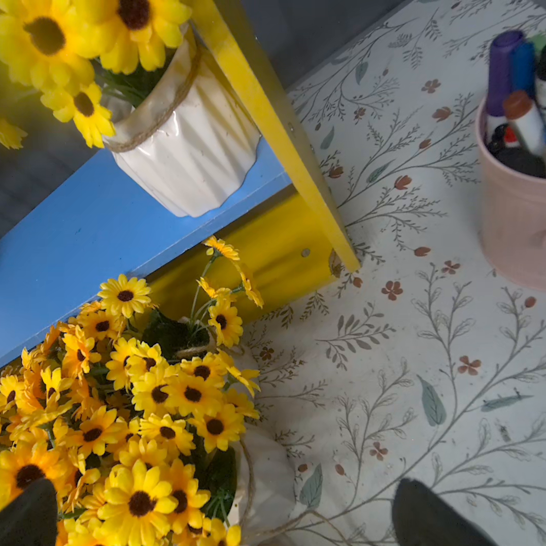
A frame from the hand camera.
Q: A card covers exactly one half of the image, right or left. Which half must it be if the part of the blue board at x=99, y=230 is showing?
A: Right.
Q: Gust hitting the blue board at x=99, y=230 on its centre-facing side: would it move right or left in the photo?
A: Left.
